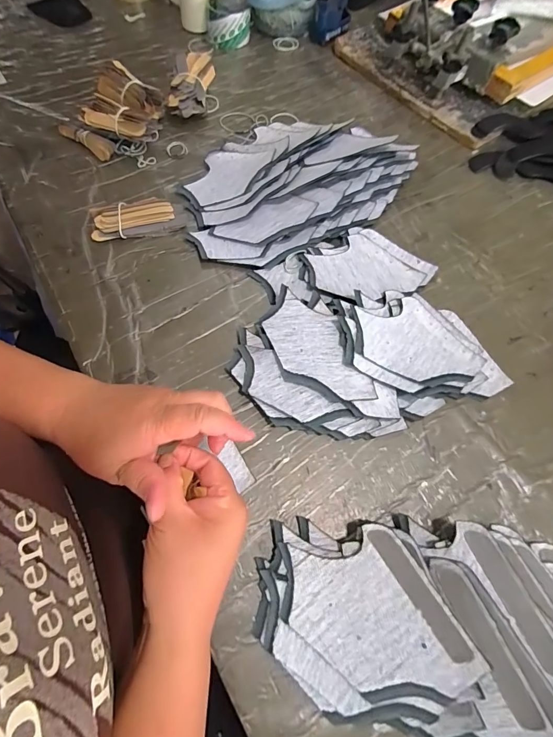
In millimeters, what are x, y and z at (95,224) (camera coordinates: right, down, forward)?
(-235, -192, 427)

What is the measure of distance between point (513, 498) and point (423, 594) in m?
0.140

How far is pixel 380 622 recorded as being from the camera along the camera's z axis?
1.107ft

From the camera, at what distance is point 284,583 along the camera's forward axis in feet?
1.151

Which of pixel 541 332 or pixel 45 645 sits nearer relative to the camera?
pixel 45 645

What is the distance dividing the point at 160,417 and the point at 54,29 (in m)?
0.816

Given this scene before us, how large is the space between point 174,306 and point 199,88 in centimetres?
37.3

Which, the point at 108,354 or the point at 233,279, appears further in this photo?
the point at 233,279

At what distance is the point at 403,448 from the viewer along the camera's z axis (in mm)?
408

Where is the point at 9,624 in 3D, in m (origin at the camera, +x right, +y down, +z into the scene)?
(-0.142, 0.128, 0.213)

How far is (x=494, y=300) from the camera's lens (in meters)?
0.475

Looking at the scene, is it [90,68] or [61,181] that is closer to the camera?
[61,181]

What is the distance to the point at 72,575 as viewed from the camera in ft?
0.833

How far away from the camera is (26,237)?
0.423m

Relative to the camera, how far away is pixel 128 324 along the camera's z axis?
0.406 meters

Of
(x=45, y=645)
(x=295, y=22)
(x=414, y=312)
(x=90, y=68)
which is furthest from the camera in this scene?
(x=295, y=22)

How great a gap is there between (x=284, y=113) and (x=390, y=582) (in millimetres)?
631

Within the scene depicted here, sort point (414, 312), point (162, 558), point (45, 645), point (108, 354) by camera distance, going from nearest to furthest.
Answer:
point (45, 645), point (162, 558), point (108, 354), point (414, 312)

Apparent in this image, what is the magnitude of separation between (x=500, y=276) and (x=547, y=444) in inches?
7.95

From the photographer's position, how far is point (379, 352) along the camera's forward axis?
40.2cm

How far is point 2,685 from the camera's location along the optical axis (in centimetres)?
19.6

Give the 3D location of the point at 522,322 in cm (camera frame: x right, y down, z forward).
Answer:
(28.5, -6.6, 46.7)

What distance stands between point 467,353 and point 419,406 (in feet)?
0.275
